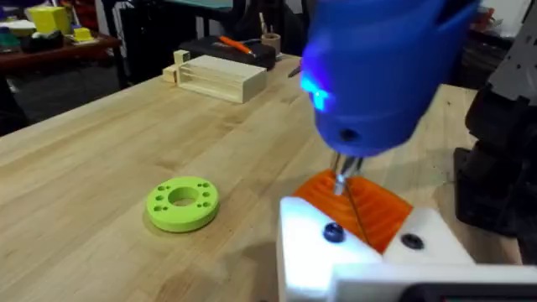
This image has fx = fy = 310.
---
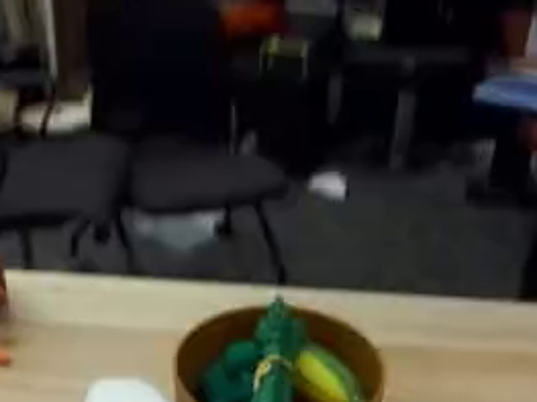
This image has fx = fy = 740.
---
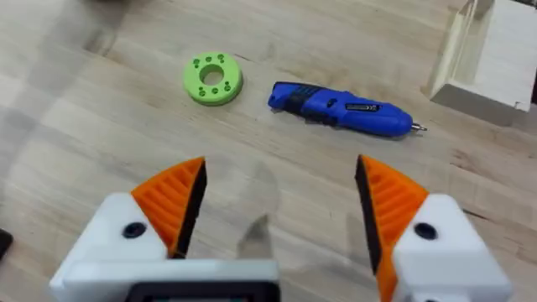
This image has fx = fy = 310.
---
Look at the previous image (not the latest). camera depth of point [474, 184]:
325 centimeters.
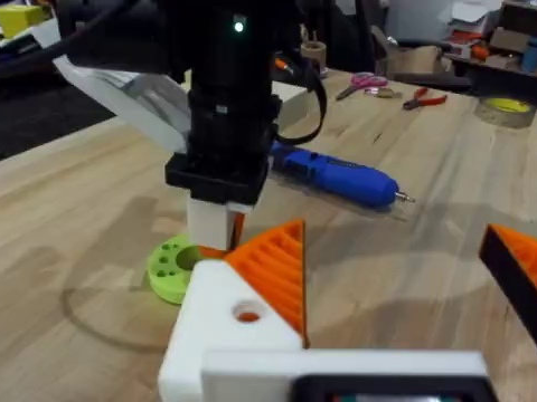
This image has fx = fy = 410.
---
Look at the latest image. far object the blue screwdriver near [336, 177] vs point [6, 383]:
The blue screwdriver near [336, 177].
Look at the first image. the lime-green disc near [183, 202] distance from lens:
40 centimeters.
